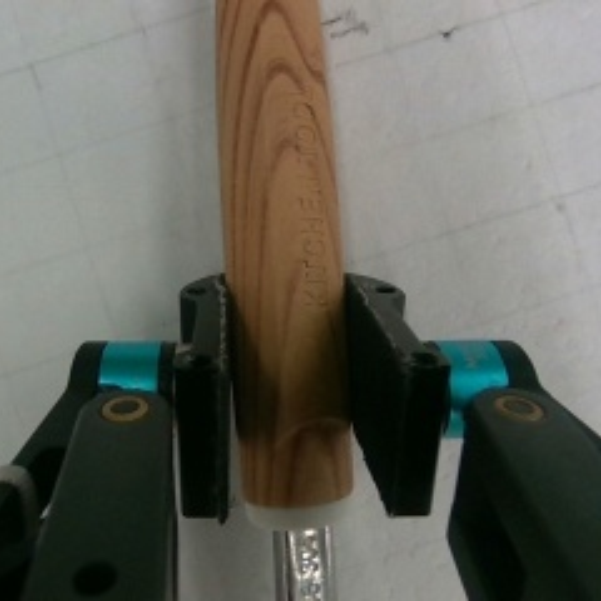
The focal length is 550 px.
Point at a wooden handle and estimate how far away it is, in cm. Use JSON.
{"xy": [281, 236], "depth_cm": 8.5}
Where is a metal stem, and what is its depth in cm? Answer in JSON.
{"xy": [306, 564], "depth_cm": 8.4}
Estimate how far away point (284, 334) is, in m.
0.083
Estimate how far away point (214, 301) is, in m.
0.084
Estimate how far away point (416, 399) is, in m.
0.066
